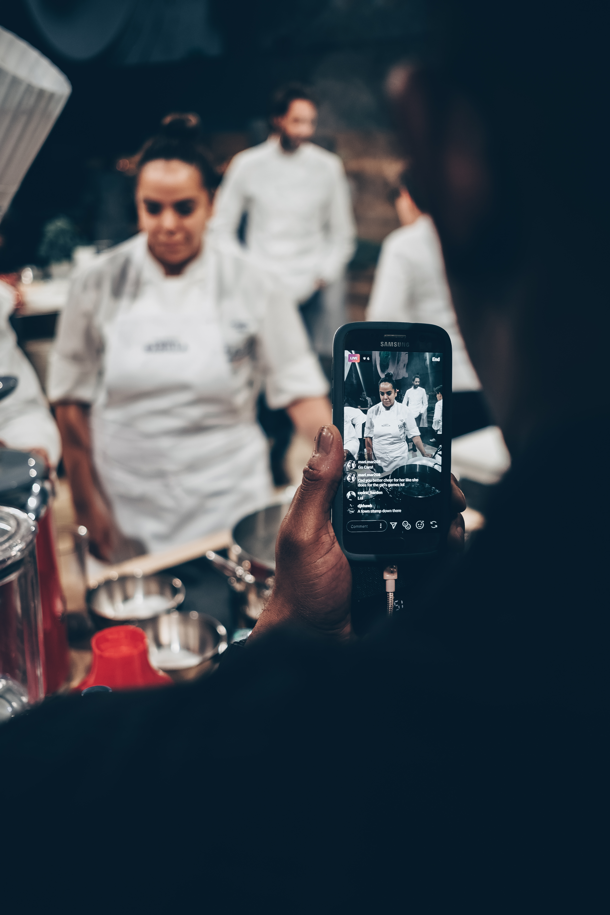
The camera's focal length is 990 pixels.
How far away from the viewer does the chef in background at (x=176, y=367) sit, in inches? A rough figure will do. 70 in.
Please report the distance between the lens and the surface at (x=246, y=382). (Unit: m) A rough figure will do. The depth is 1.85 m.
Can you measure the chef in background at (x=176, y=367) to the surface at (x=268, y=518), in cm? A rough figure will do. Somewhere around 62 cm.
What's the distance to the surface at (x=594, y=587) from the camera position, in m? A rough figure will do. 0.51 m, roughly.
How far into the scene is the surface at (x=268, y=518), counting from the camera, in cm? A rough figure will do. 124 cm from the camera.
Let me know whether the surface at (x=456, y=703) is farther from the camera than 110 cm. No
